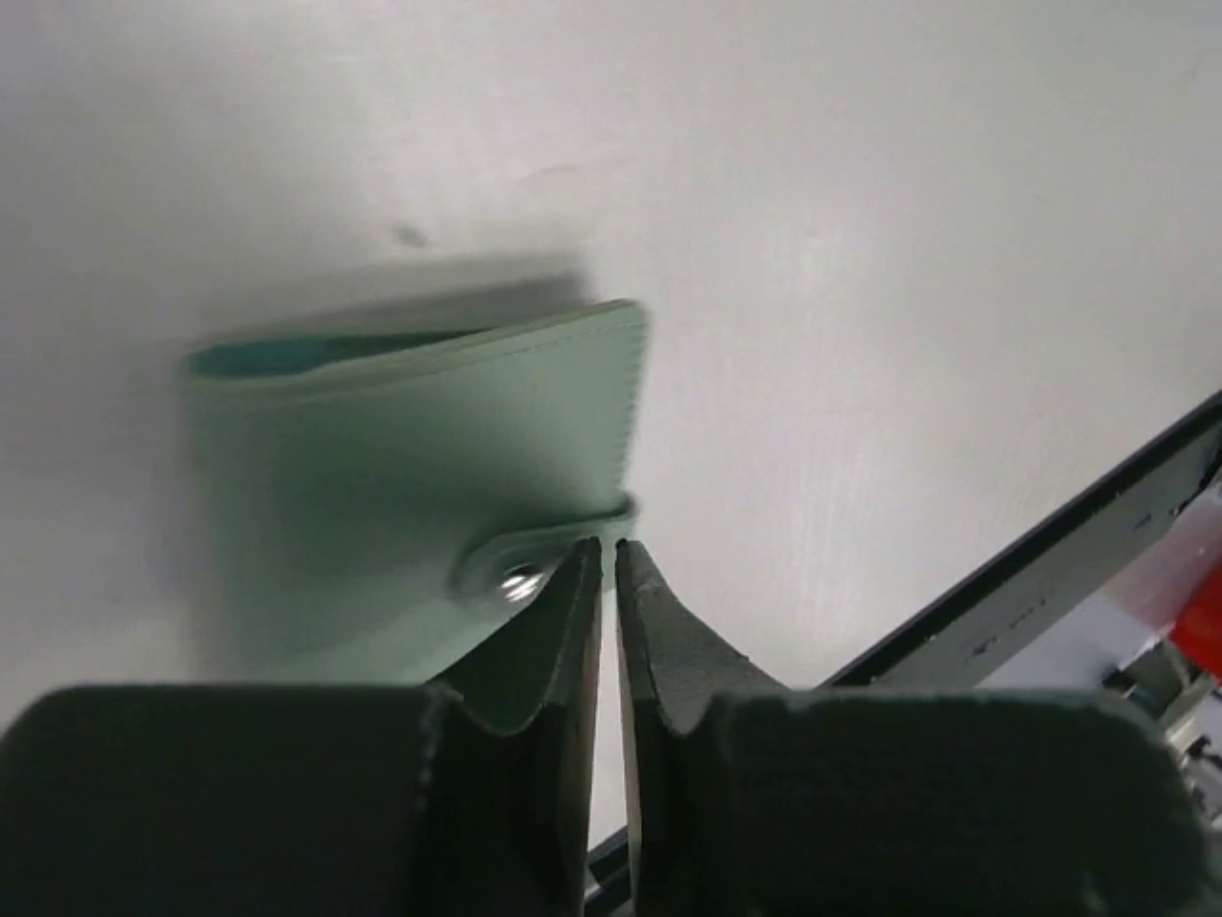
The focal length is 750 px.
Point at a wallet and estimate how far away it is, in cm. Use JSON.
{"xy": [405, 469], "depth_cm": 12.2}
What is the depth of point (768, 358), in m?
0.18
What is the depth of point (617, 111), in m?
0.12
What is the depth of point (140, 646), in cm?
13.1
